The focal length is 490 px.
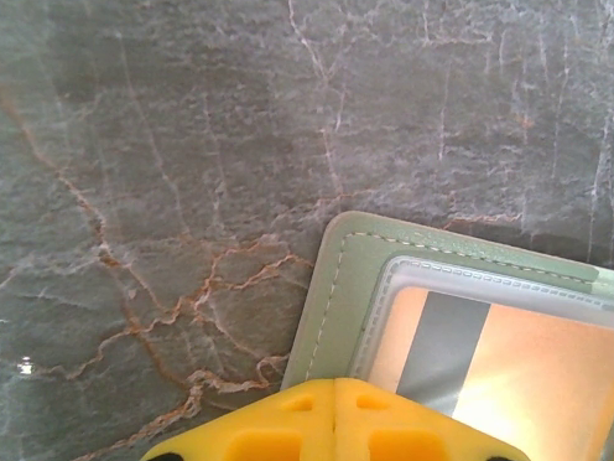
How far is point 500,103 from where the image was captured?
86mm

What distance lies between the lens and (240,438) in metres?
0.071

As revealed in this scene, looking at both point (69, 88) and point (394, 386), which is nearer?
point (69, 88)

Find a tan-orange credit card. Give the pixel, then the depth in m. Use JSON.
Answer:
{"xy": [531, 366], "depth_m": 0.100}

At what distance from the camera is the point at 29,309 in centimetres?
7.7

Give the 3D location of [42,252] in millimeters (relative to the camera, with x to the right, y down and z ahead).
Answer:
(-40, 3, 75)

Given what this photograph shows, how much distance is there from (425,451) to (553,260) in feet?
0.164

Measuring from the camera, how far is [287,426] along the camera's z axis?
72 millimetres

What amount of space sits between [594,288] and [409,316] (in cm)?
4.4

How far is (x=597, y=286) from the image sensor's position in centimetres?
10.1

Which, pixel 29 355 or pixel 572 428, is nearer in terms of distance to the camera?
pixel 29 355

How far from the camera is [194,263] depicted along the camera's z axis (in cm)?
8.1

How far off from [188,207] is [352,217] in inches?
1.09

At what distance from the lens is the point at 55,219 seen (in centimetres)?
7.4

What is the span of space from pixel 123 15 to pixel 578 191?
0.291 feet

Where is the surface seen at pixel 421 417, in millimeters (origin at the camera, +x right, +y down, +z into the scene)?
(18, 28, 74)

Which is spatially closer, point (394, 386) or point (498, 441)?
point (498, 441)

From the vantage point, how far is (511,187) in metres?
0.092
